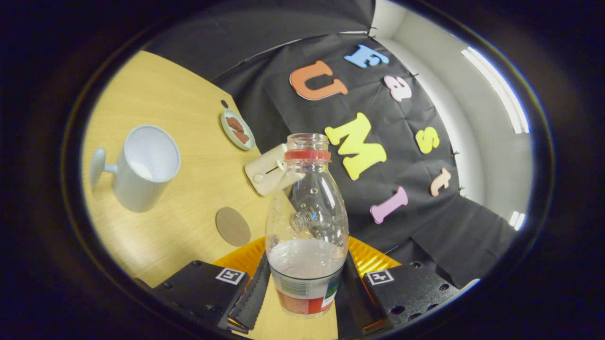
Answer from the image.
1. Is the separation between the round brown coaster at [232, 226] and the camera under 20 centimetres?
No
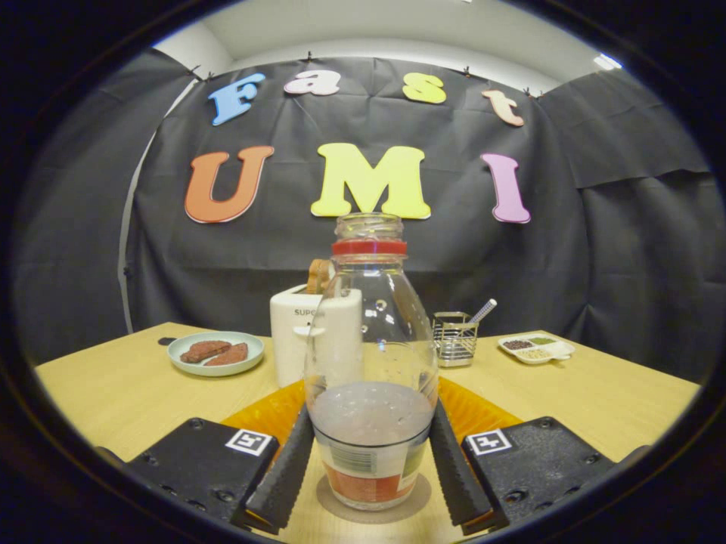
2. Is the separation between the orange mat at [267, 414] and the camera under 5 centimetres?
No
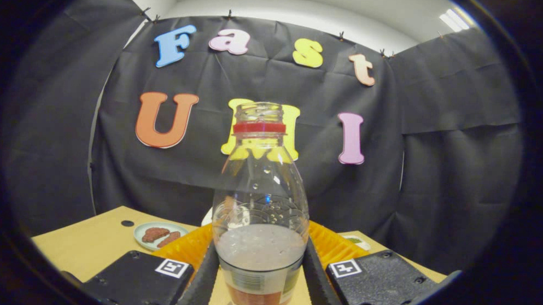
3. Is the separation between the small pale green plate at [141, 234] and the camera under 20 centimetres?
No
